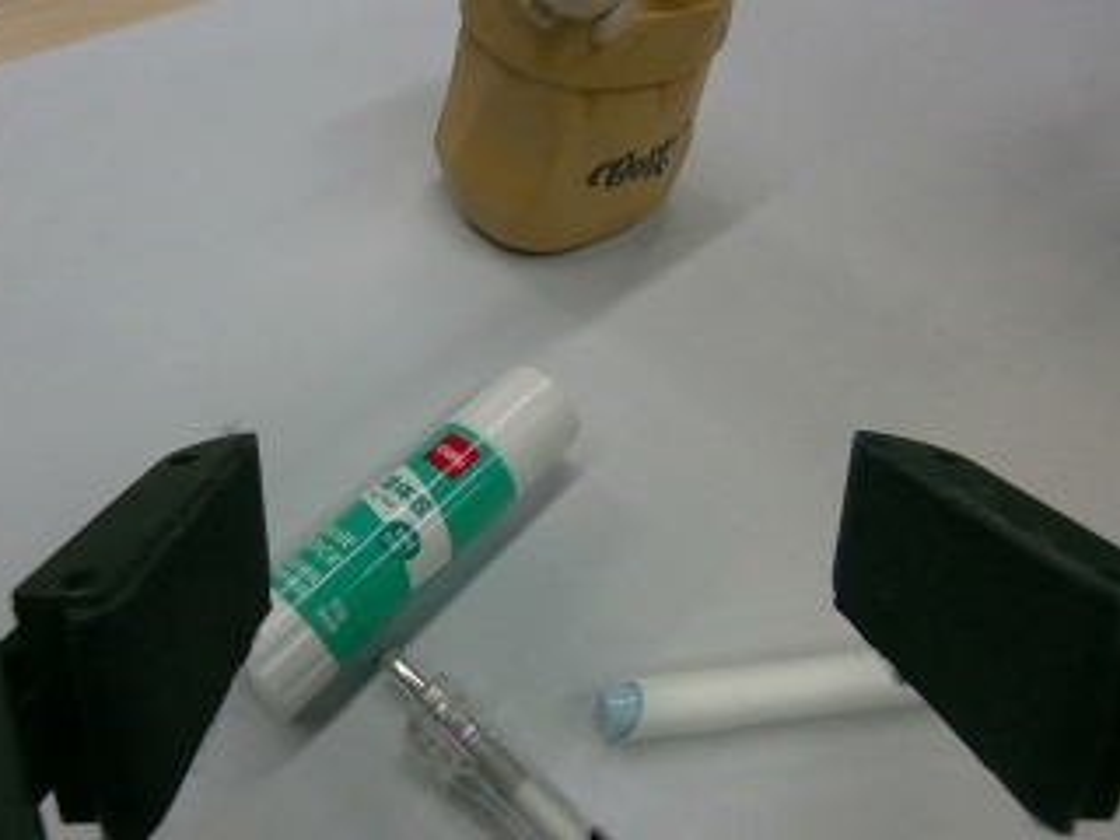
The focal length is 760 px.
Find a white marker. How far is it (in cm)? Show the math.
Position in the image: (775, 691)
Edge pixels: (754, 667), (761, 723)
Apparent size = √((761 - 754)² + (723 - 667)²) = 56 px
True size ≈ 1.2 cm
Depth = focal length × true size / apparent size = 760 × 1.2 / 56 = 16.3 cm
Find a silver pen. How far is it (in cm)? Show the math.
Position in the image: (474, 761)
Edge pixels: (459, 785), (503, 740)
Apparent size = √((503 - 459)² + (785 - 740)²) = 63 px
True size ≈ 1.3 cm
Depth = focal length × true size / apparent size = 760 × 1.3 / 63 = 15.7 cm
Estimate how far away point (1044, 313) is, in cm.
25.5
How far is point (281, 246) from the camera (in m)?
0.247
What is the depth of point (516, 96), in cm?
21.3
